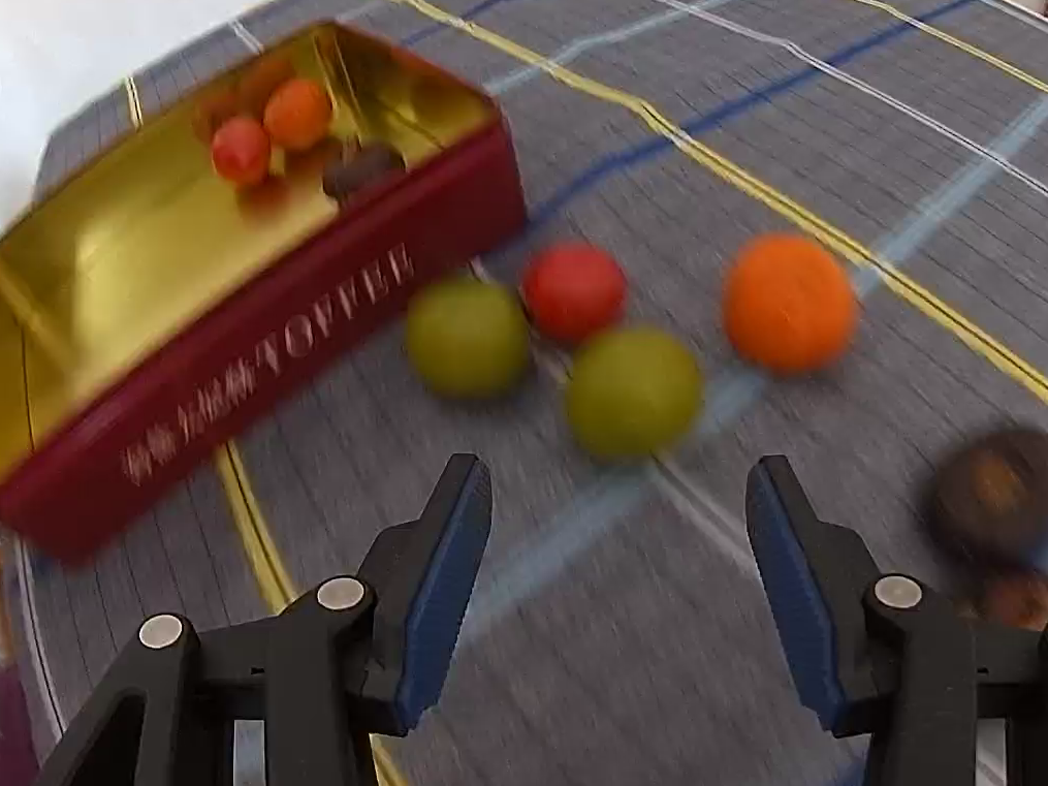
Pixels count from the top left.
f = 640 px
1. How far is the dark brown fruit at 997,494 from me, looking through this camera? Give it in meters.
0.131
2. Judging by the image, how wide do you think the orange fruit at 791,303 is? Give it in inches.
1.5
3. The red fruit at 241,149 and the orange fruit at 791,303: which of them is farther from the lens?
red fruit
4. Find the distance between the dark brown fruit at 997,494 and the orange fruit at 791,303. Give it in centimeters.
7.6
